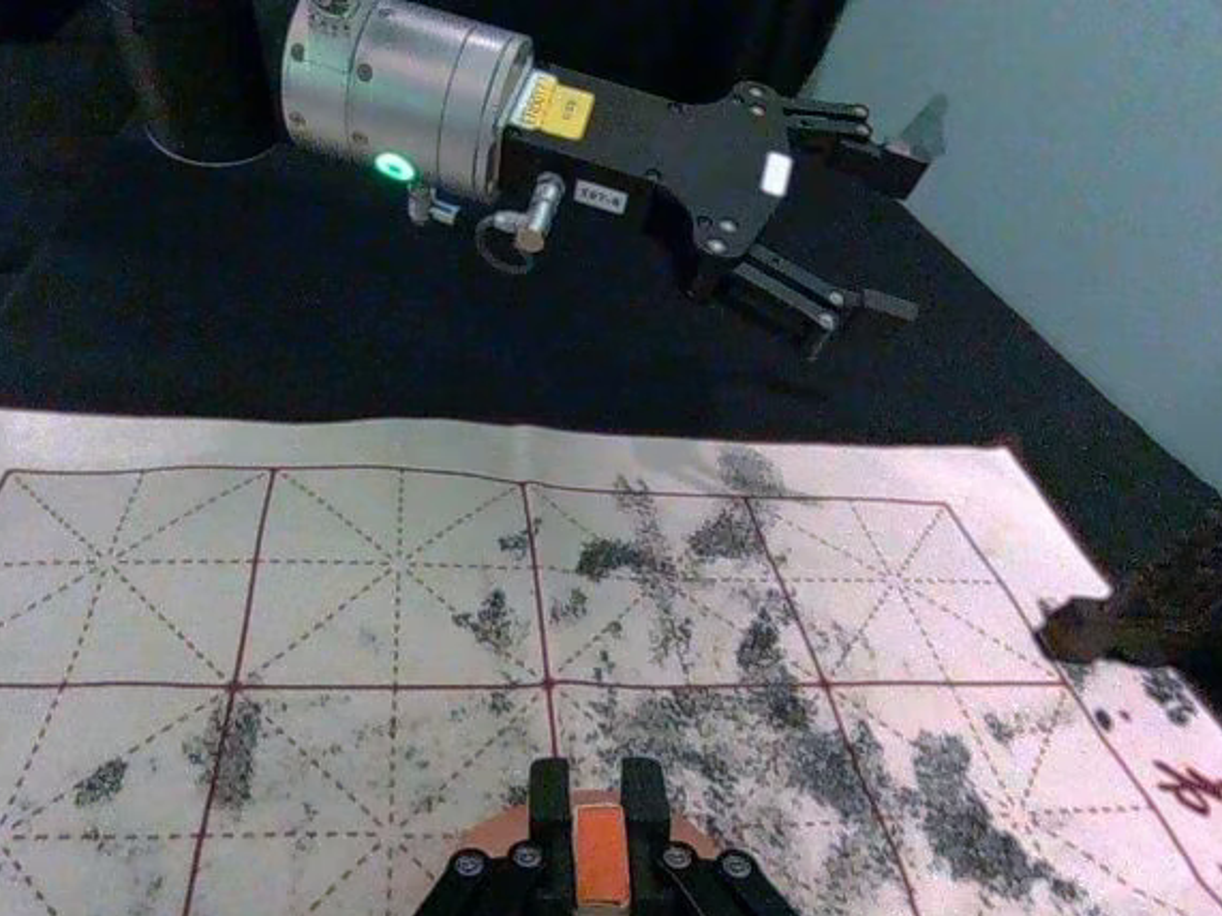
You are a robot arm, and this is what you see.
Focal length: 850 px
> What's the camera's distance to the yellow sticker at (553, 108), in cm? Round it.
29 centimetres.
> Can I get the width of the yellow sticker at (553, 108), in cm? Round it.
About 2 centimetres, judging by the image.
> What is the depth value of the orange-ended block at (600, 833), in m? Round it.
Maybe 0.14 metres.
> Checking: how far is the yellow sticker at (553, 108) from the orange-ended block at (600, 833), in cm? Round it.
Roughly 24 centimetres.
